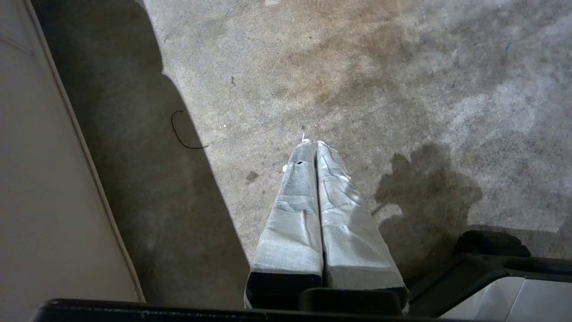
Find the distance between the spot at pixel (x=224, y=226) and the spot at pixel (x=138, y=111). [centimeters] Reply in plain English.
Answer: My estimate is 28.8 centimeters.
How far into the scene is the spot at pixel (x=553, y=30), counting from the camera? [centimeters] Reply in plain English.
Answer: Maybe 54.0 centimeters.
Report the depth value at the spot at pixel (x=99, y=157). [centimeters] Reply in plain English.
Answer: The spot at pixel (x=99, y=157) sits about 58.5 centimeters away.
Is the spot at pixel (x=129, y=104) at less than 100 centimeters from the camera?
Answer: Yes.
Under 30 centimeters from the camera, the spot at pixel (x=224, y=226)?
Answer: No.
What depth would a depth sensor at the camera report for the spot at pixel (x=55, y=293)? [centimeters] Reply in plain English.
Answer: Somewhere near 30.3 centimeters.
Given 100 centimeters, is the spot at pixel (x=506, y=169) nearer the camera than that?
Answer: Yes.
